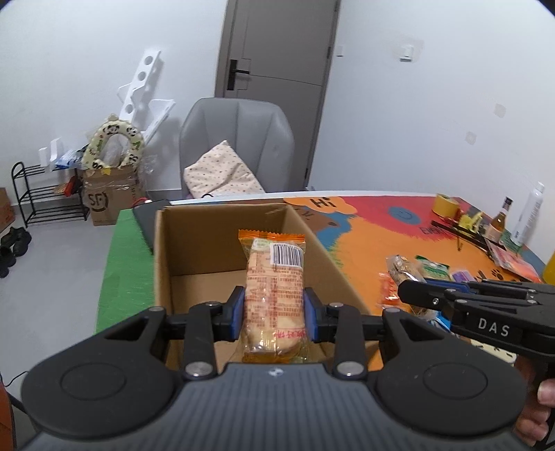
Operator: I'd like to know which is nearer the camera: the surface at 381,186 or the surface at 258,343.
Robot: The surface at 258,343, it seems.
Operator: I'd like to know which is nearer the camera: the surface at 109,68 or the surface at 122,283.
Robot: The surface at 122,283, it seems.
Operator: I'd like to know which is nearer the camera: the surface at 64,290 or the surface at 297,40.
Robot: The surface at 64,290, it seems.
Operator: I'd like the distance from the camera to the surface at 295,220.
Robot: Approximately 30.2 cm.
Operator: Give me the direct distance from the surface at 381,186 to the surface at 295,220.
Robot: ~134.4 cm
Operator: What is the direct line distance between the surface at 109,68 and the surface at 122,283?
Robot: Looks like 180.1 cm.
